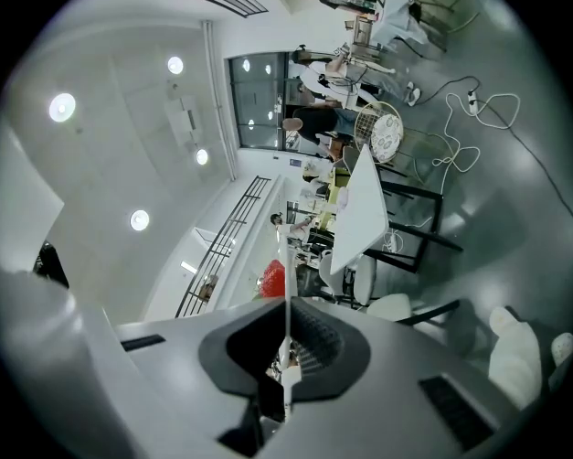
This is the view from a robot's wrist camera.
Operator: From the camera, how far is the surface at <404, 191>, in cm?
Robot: 83.6 cm
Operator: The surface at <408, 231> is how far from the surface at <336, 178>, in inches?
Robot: 76.9 in
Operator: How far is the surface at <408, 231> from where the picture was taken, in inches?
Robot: 27.8 in
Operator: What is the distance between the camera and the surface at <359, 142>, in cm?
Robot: 124.8 cm
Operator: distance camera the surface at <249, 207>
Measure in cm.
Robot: 534.6 cm
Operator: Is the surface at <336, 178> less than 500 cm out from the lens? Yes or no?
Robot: yes
